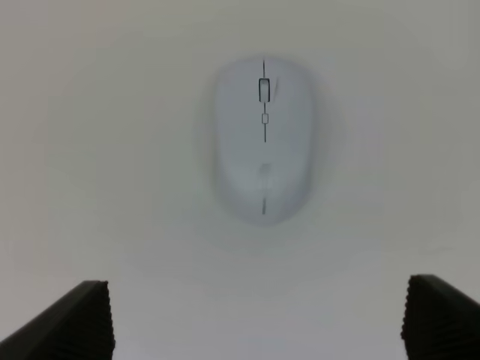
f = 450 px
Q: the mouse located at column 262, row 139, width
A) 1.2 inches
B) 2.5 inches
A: B)
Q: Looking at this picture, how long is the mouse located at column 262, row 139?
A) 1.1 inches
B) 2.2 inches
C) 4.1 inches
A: C)
